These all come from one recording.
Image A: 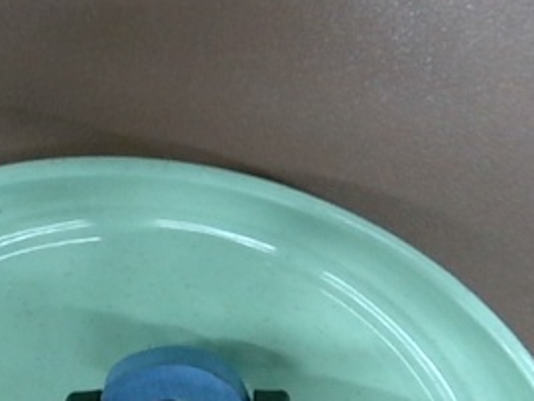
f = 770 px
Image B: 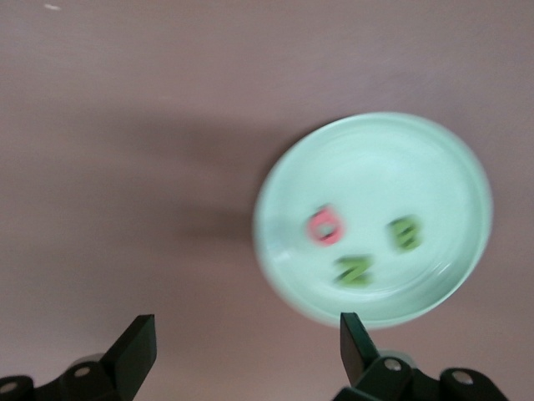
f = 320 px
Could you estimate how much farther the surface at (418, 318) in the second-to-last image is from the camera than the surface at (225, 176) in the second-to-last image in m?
0.026 meters.
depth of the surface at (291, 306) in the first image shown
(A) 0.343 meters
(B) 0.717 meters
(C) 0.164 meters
C
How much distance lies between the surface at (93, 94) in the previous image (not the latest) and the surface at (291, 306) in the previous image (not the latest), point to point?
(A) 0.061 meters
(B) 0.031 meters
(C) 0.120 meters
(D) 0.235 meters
A
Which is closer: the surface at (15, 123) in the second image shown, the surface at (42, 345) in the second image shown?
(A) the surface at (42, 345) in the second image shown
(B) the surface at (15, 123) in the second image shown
B
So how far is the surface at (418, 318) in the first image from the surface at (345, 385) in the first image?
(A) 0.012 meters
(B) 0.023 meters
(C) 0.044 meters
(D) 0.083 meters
B
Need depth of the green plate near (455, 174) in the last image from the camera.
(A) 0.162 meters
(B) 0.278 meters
B
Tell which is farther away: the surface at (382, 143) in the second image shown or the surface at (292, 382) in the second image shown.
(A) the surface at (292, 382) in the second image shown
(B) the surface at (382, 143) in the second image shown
A
